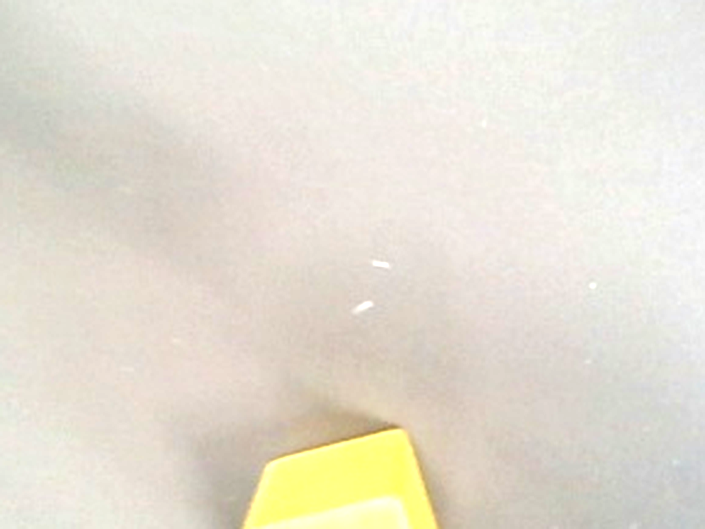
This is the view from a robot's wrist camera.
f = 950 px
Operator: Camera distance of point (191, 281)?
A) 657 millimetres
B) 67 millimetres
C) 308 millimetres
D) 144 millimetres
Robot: C
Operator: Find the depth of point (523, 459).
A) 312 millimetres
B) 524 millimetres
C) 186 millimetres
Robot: A
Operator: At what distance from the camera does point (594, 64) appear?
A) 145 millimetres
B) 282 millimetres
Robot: B
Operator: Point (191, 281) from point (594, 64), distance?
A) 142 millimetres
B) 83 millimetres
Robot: A
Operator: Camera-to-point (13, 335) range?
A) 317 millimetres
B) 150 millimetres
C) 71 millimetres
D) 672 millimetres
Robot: A
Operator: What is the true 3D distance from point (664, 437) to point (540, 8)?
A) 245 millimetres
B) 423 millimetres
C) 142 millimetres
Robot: C
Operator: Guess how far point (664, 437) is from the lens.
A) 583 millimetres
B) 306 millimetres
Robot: B
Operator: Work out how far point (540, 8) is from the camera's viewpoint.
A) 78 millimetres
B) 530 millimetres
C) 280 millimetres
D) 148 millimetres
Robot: C
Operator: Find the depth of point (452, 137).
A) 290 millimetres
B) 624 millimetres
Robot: A
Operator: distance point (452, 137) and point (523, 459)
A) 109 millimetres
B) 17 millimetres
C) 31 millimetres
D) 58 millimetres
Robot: A
